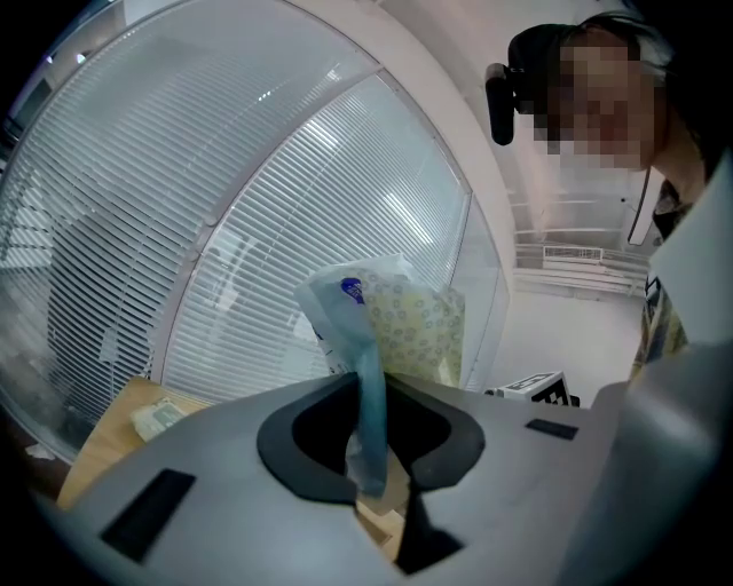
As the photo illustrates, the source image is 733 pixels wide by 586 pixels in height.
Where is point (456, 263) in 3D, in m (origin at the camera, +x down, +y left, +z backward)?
(-0.169, -0.574, -1.020)

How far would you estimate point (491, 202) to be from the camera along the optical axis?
4.780 feet

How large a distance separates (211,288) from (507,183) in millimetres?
3061

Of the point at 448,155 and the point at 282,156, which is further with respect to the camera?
the point at 448,155

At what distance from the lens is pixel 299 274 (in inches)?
19.37

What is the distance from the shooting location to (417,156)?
75.0 cm

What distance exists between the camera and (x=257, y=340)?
1.425 ft

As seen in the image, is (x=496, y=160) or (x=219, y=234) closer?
(x=219, y=234)

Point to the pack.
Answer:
(408,327)

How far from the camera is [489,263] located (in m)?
1.445

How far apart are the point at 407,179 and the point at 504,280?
2035 millimetres

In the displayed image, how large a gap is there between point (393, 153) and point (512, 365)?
9.702 feet

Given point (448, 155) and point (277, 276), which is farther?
point (448, 155)

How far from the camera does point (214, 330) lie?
36.4cm

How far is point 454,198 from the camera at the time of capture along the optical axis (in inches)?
38.46

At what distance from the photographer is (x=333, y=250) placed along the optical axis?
54.9 cm

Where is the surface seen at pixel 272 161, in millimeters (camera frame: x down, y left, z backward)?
(-373, 272, -396)

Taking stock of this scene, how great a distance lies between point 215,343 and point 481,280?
1.717m
